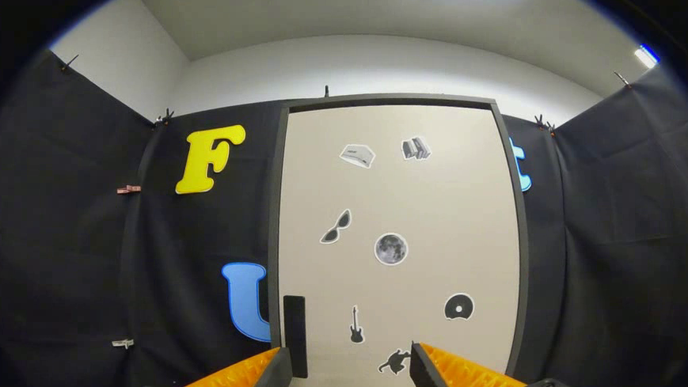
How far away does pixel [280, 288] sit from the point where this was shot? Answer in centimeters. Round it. 34 cm
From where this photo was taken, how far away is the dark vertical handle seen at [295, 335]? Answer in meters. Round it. 0.30 m
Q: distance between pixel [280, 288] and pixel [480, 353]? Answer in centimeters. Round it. 31 cm
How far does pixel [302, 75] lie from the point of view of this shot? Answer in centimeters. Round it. 130 cm
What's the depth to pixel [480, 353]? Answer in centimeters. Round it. 25 cm
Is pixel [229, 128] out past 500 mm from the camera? yes
